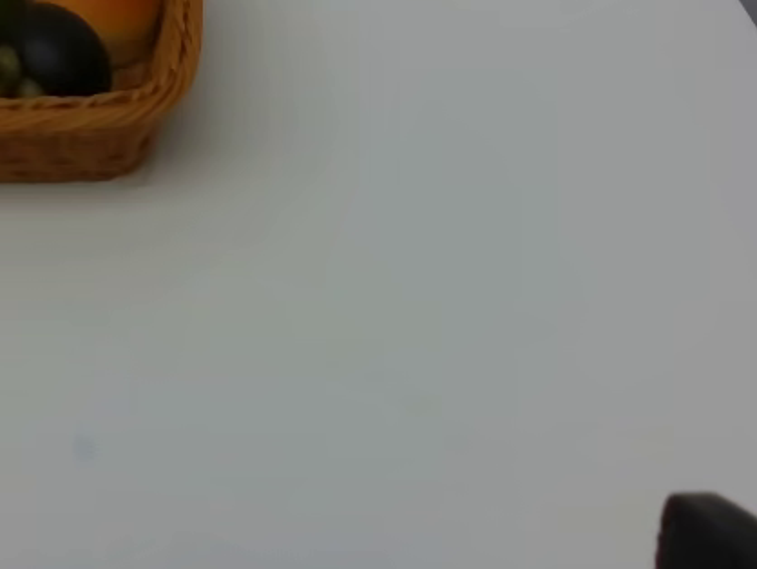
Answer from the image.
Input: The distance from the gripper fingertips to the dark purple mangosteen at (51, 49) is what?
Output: About 428 millimeters straight-line.
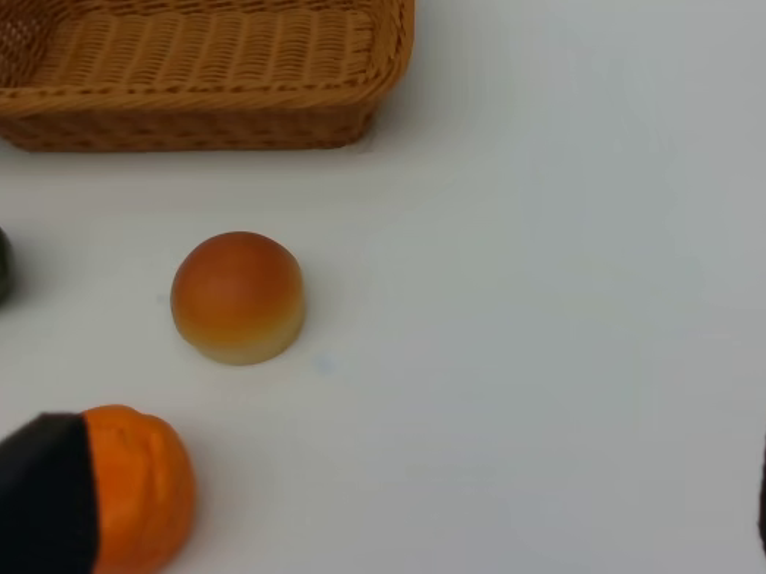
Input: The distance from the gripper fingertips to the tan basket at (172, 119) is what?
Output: About 444 millimeters straight-line.
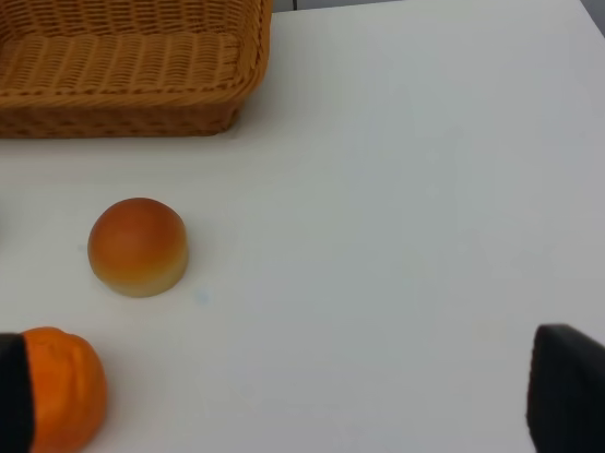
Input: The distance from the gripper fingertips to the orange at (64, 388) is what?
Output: About 258 millimeters straight-line.
